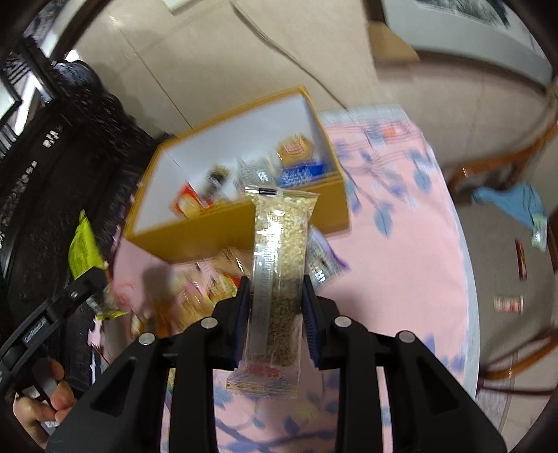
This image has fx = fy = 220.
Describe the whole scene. A table covered with a pink cloth with a blue leaf pattern holds an open box with a white inside and yellow outside, with several small packets in and around it. In front, black gripper fingers are at a long clear packet, and another black device with a green packet at its tip reaches in from the left with a hand near it. Beyond the table are a tiled floor and parts of wooden chairs.
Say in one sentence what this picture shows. A black gripper is at a long clear packet of pale food, above a table with a pink patterned cloth, a yellow-edged box and other small packets.
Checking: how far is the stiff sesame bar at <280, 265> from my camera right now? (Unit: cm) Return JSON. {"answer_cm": 11.4}
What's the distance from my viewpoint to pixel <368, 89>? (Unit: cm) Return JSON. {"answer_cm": 37.2}
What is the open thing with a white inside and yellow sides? A box
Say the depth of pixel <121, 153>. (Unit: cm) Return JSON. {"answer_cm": 46.0}
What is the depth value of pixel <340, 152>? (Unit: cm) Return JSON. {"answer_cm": 36.7}
